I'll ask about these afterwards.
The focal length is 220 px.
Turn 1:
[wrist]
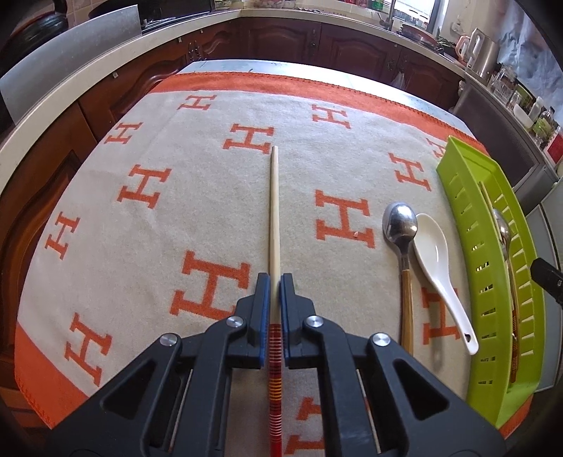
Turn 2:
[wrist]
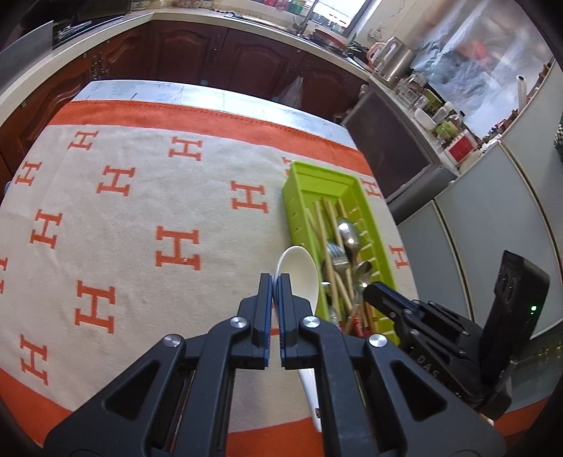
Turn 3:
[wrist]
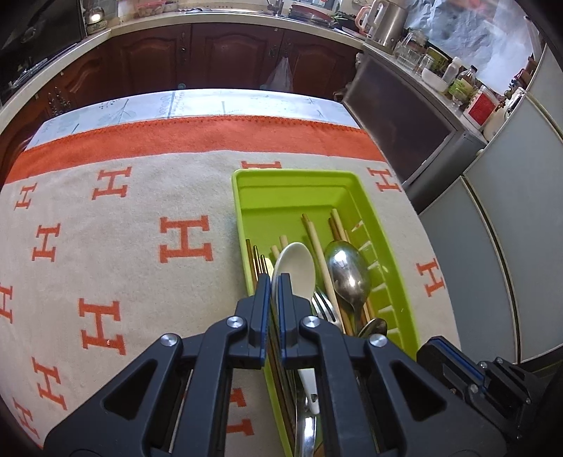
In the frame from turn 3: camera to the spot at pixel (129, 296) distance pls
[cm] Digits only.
13.9
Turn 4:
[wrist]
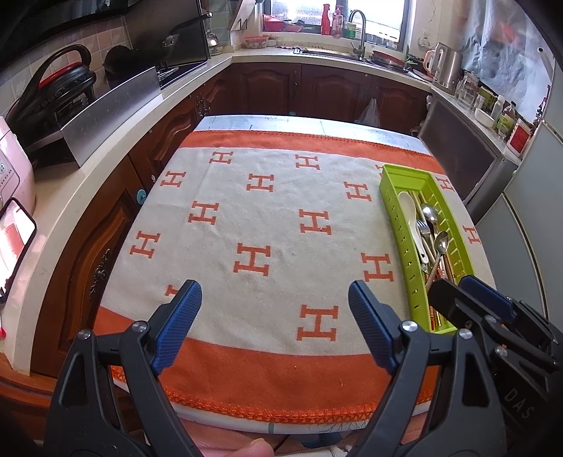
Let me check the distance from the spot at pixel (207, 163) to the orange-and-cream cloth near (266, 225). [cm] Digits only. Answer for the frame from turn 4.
19.6
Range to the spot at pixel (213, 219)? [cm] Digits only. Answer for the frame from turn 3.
19.3
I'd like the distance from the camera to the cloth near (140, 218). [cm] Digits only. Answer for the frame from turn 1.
15.0
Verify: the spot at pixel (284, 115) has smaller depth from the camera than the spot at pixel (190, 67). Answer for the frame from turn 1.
yes
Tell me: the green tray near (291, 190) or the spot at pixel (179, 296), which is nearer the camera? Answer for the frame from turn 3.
spot at pixel (179, 296)
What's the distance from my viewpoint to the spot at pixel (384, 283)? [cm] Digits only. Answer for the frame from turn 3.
16.1
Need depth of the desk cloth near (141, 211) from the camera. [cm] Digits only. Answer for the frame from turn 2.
20.7
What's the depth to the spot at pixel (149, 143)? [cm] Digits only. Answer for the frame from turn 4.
44.6
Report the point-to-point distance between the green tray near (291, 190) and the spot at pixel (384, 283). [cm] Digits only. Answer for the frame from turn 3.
11.6
